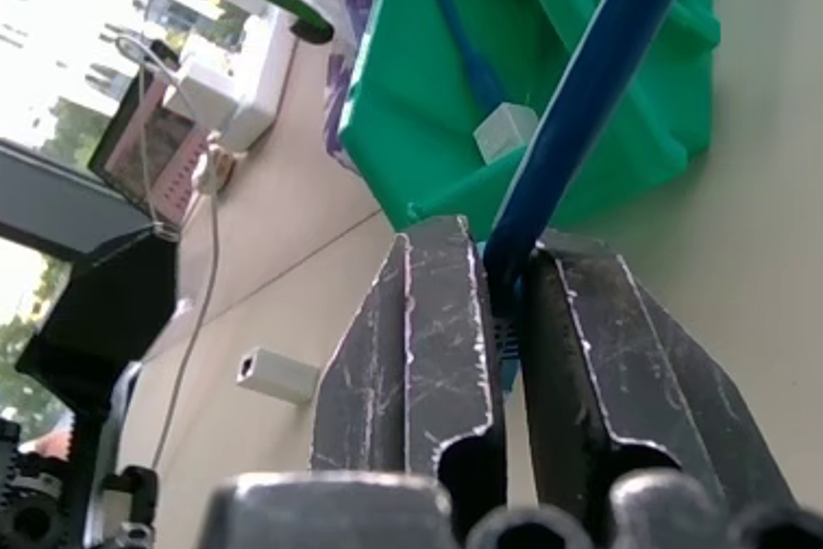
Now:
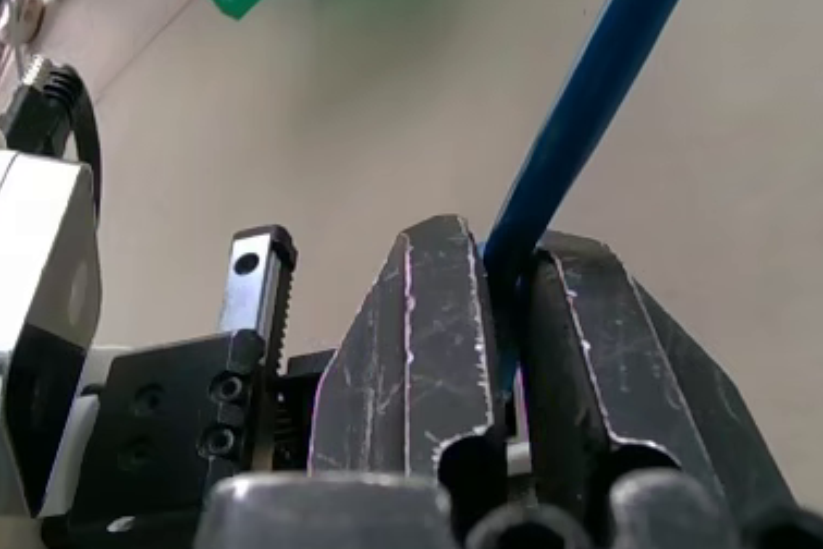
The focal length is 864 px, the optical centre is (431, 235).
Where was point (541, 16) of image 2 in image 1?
[741, 371]
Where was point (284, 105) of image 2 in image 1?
hidden
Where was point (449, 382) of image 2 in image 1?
on the gripper
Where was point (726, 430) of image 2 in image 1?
on the gripper
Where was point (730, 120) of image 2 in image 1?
out of view
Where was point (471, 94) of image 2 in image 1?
hidden
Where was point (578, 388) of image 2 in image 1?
on the gripper
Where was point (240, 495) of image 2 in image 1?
on the gripper
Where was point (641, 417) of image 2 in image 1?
on the gripper
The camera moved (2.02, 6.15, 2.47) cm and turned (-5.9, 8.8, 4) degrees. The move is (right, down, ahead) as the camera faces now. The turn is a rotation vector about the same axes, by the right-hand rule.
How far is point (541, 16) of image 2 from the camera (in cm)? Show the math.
Match in image 1: (741, 371)
Lens distortion: small
Corrected for the turn = (741, 371) rotated by (5.9, -8.8, -4) degrees = (601, 261)
Shift in y = 261 - 16 = 245 px
Pixels from centre = 261 - 235 = 26 px
Depth = (focal length * move down - pixels from centre * move ahead) / shift = (864 * 6.15 - 26 * 2.47) / 245 = (5313.6 - 64.22) / 245 = 5249.38 / 245 = 21.4 cm
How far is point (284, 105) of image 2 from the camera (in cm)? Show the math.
Match in image 1: hidden, so can't triangulate
Estimated depth ≈ 31.5 cm
